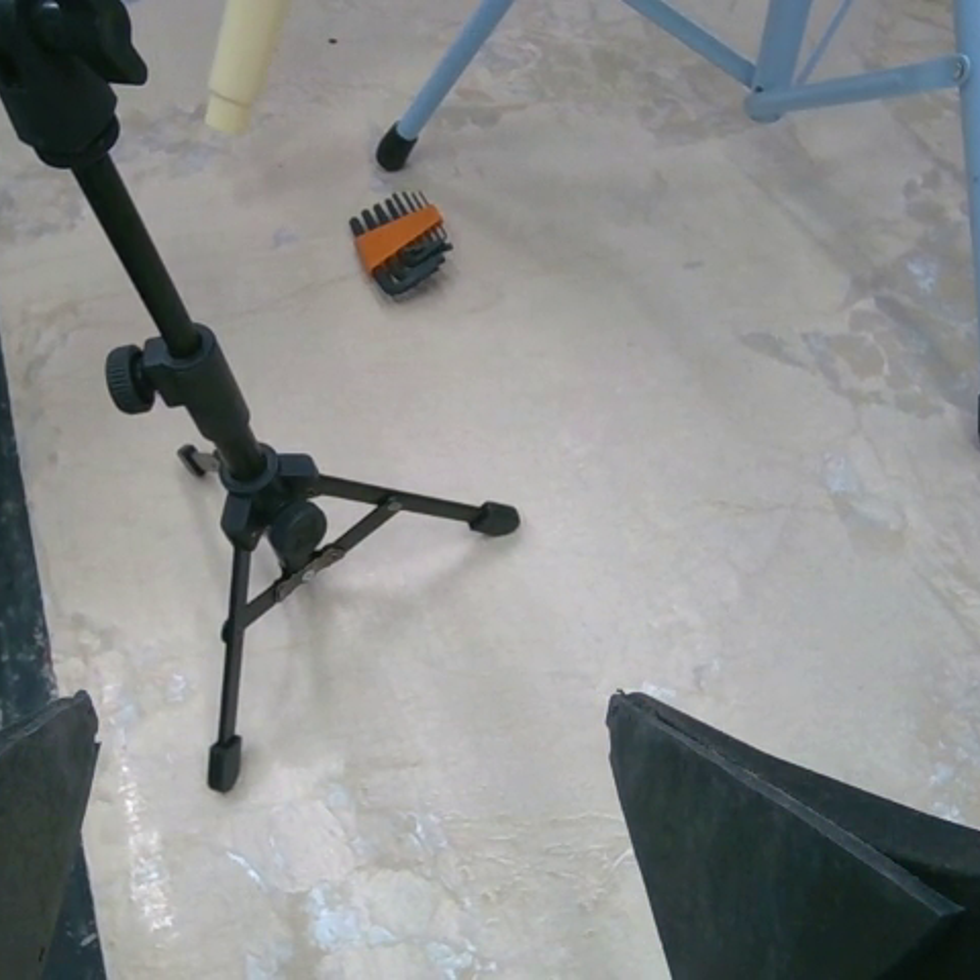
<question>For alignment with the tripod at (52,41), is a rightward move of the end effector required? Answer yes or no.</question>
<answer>No.</answer>
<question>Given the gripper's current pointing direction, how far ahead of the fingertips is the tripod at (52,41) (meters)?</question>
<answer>Roughly 0.11 meters.</answer>
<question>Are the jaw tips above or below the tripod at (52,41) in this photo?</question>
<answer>Below.</answer>
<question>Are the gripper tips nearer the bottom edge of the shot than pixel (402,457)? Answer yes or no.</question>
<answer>Yes.</answer>
